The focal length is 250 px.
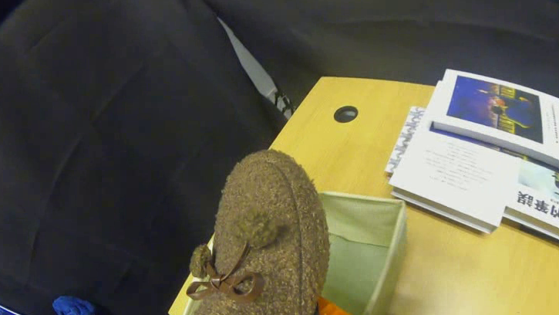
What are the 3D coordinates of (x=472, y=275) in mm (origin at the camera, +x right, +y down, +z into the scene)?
(278, 183, 247)

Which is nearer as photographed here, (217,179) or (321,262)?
(321,262)

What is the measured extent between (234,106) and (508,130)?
898 millimetres

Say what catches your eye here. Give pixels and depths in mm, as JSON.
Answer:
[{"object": "storage box", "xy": [365, 250], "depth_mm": 344}, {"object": "brown fuzzy shoe", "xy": [268, 242], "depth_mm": 117}, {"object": "wooden bench", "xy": [469, 296], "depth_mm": 228}]

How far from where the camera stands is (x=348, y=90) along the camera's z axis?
2.152 feet

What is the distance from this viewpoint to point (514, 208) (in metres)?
0.21

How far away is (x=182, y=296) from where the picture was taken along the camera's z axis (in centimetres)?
44.4

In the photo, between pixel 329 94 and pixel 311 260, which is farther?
pixel 329 94

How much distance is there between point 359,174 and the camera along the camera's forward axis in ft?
1.53

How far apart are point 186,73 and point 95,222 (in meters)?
0.67

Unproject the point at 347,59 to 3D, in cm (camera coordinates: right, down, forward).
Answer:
(18.1, -32.7, 65.8)

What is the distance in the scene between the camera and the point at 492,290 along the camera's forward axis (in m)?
0.21

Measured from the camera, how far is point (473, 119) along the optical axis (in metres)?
0.30

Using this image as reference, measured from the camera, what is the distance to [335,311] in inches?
3.93

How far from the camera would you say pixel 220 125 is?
965 mm

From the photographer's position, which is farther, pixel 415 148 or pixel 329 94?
pixel 329 94

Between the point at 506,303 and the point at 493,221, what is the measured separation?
0.15 m

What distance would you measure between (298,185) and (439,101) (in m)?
0.35
